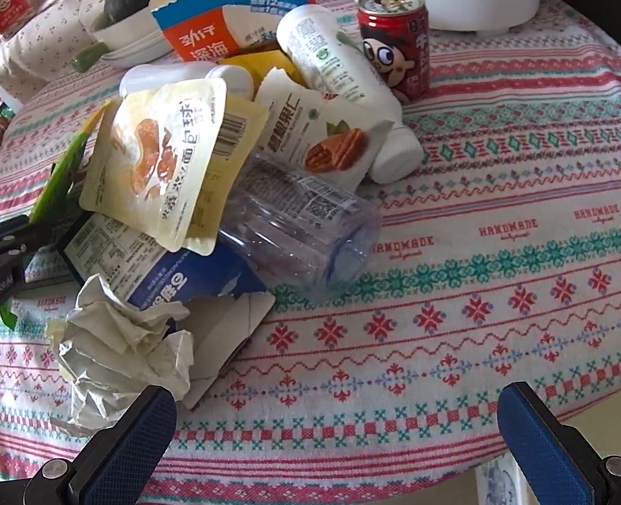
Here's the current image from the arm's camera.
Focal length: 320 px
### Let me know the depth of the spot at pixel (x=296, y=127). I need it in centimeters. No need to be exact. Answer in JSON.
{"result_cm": 21}

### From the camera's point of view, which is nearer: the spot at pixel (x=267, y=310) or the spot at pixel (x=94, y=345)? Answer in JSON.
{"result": "spot at pixel (x=94, y=345)"}

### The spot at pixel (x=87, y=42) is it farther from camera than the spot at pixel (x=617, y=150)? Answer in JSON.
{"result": true}

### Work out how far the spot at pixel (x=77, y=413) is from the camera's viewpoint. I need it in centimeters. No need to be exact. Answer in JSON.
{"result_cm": 16}

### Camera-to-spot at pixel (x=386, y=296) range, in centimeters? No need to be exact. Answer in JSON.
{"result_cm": 20}

